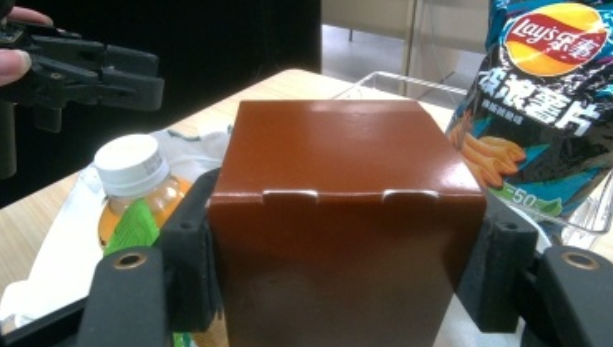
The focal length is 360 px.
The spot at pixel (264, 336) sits 92 millimetres from the camera.
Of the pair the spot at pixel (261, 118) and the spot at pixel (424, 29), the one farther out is the spot at pixel (424, 29).
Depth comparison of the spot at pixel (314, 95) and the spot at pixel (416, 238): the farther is the spot at pixel (314, 95).
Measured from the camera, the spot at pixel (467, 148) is 321 millimetres away.
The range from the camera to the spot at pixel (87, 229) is 245 millimetres.
